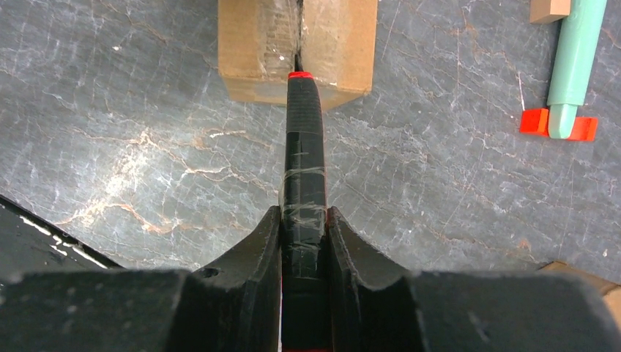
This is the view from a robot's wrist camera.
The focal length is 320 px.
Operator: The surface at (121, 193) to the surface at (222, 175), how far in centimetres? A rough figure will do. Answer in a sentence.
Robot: distance from the surface at (121, 193) to the surface at (222, 175) is roughly 9 cm
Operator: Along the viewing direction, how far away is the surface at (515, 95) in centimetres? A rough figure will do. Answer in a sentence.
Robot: The distance between the lens and the surface at (515, 95) is 35 cm.
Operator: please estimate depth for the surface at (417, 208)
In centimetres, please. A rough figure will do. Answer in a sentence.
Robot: The camera is separated from the surface at (417, 208) by 35 cm.
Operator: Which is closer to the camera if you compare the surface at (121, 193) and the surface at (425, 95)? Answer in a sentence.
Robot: Of the two, the surface at (121, 193) and the surface at (425, 95), the one nearest the camera is the surface at (121, 193).
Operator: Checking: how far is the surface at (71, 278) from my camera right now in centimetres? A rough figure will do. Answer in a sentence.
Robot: The camera is separated from the surface at (71, 278) by 3 cm.
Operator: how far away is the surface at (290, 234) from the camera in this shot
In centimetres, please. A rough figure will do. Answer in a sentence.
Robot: The distance from the camera to the surface at (290, 234) is 11 cm.
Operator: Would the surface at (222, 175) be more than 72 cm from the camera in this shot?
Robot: Nope
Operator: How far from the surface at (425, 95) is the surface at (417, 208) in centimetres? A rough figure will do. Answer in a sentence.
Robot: A straight line from the surface at (417, 208) to the surface at (425, 95) would be 12 cm long.
